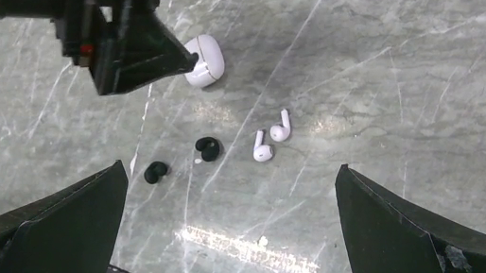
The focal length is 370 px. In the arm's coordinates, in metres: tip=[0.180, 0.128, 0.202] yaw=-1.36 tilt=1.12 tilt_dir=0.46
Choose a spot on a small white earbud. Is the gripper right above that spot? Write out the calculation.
Small white earbud: at (280, 131)
Where the gripper would land: (339, 188)
Error right in the picture: about -0.050 m
Error up in the picture: about 0.052 m
Picture right, in the arm's axes = (cos(yaw), sin(yaw)) = (cos(-1.36), sin(-1.36)) = (0.209, -0.978)
Picture up, in the arm's axes = (-sin(yaw), cos(yaw)) = (0.978, 0.209)
Move = error right * picture right + error up * picture up = -0.050 * (0.209, -0.978) + 0.052 * (0.978, 0.209) = (0.040, 0.060) m
New position = tip + move = (0.180, 0.128) + (0.040, 0.060) = (0.220, 0.188) m
Length of the move = sqrt(0.040^2 + 0.060^2) = 0.072 m
Lined up (within 0.02 m)? 0.072 >= 0.02, so no
